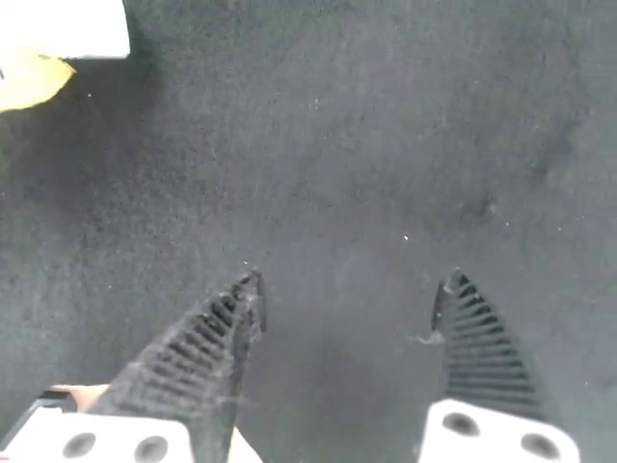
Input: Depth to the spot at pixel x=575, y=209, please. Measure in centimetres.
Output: 22.7 centimetres
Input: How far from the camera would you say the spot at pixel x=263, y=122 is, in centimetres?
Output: 19.1 centimetres
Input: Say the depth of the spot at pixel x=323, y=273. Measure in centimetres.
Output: 21.0 centimetres
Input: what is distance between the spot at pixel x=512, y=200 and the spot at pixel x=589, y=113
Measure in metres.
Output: 0.057 metres
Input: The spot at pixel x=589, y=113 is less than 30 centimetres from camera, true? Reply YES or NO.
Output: YES
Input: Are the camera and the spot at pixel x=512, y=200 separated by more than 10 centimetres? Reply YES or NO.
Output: YES
